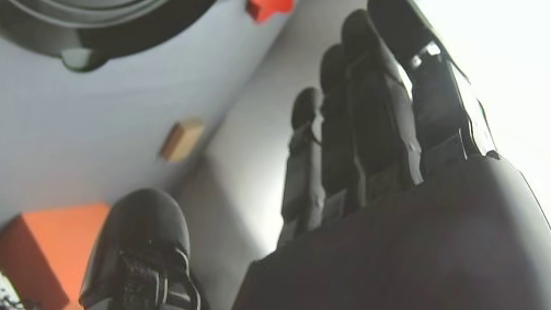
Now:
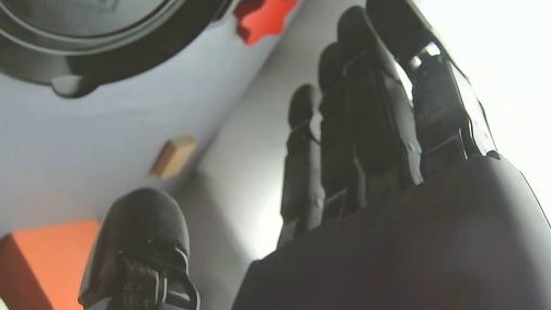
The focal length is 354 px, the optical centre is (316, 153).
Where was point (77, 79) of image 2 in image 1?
[87, 52]
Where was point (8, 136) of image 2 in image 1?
[17, 112]
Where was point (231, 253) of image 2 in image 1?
[238, 238]
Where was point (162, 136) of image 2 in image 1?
[170, 118]
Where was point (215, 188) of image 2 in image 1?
[222, 173]
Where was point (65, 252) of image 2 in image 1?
[74, 234]
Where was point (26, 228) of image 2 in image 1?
[36, 209]
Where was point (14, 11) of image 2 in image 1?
out of view
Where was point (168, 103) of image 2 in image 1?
[176, 83]
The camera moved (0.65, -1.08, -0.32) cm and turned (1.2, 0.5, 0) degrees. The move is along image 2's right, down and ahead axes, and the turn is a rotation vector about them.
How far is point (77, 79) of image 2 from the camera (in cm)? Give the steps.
Same point in image 1: (87, 52)
Lens distortion: small
Without the rotation = (87, 52) rotated by (-1.2, -0.5, 0) degrees = (84, 59)
Disparity in y = 59 − 79 = -20 px
Pixels from centre = 59 − 153 = -94 px
Depth = (focal length × move down − pixels from centre × move ahead) / disparity = (354 × (-1.08) − (-94) × (-0.32)) / (-20) = (-382.32 − 30.08) / (-20) = -412.4 / (-20) = 20.6 cm
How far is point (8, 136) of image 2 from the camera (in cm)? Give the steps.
Same point in image 1: (17, 112)
Lens distortion: small
Without the rotation = (17, 112) rotated by (-1.2, -0.5, 0) degrees = (12, 119)
Disparity in y = 119 − 136 = -17 px
Pixels from centre = 119 − 153 = -34 px
Depth = (focal length × move down − pixels from centre × move ahead) / disparity = (354 × (-1.08) − (-34) × (-0.32)) / (-17) = (-382.32 − 10.88) / (-17) = -393.2 / (-17) = 23.1 cm
